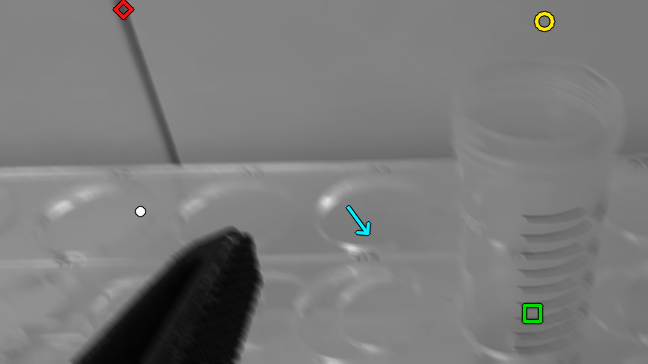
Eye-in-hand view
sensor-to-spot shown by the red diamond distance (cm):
33
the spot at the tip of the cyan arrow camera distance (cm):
20
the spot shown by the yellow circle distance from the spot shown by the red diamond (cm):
17
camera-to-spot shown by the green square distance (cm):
14
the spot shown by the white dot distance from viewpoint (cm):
21
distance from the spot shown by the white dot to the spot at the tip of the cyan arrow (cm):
6
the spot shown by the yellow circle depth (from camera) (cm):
30
